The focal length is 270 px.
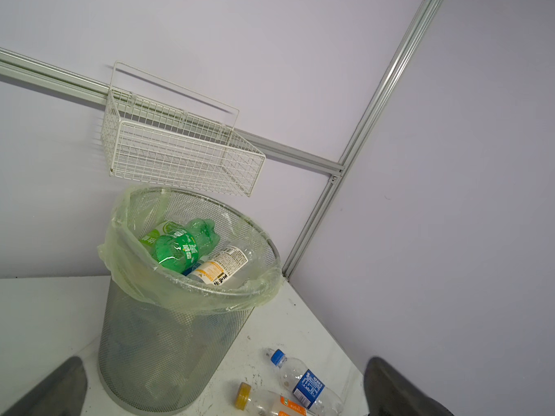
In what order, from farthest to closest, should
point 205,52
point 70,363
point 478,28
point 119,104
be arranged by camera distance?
1. point 478,28
2. point 205,52
3. point 119,104
4. point 70,363

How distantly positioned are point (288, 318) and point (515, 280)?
0.494m

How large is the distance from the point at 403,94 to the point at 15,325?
3.375ft

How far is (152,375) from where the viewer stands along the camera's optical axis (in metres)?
0.378

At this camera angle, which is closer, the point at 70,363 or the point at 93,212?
the point at 70,363

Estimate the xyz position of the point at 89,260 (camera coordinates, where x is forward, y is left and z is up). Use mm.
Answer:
(580, 441, -117)

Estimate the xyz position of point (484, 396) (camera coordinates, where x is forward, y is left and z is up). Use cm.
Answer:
(65.7, -42.4, -37.2)

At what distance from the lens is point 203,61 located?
531mm

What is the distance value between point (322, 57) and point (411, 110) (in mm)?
293

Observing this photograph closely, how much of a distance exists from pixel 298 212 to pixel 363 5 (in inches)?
20.89

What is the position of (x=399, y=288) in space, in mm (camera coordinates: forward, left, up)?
(793, -312, -201)

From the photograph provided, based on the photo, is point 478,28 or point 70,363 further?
point 478,28

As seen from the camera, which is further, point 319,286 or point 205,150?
point 319,286

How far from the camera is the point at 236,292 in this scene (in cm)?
32.0

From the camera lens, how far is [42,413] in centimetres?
6.1

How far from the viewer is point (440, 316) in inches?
28.62

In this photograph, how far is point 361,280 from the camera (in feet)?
2.848

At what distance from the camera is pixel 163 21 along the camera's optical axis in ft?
1.506

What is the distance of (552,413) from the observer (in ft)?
1.952

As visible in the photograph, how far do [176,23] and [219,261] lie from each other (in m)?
0.398

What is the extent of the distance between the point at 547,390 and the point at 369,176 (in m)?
0.544

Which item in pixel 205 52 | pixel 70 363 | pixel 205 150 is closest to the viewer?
pixel 70 363

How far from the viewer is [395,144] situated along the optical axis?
2.772 feet
